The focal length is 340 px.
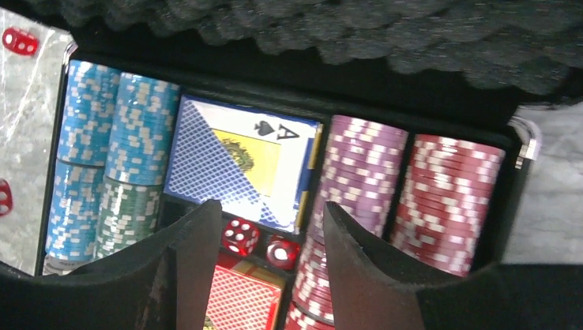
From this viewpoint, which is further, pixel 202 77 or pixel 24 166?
pixel 24 166

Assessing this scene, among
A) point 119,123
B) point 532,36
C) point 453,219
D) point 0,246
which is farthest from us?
point 0,246

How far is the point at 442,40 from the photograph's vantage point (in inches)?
5.35

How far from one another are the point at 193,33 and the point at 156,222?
12.7 cm

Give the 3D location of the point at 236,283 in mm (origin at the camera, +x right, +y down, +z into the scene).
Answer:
(-34, 72, 209)

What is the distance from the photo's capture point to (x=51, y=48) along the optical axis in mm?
288

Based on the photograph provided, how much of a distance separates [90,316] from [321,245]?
5.39 inches

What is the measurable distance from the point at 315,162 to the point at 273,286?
0.255 feet

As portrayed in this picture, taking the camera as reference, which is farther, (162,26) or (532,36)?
(162,26)

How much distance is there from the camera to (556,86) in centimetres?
13.2

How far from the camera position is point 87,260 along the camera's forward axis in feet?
0.79

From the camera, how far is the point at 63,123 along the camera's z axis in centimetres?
22.7

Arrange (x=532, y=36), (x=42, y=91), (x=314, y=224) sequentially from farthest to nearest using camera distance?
(x=42, y=91) > (x=314, y=224) > (x=532, y=36)

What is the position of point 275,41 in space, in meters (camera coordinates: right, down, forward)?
(-0.008, -0.063, 0.174)

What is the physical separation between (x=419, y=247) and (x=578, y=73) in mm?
92

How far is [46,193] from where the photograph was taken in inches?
9.87

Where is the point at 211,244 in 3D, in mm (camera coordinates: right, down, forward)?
(-31, 30, 130)

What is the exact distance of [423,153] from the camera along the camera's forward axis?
16.8cm

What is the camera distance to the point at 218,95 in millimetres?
209

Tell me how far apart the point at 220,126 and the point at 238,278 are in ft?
0.30

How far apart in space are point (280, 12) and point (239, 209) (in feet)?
0.38

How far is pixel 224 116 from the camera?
0.21m
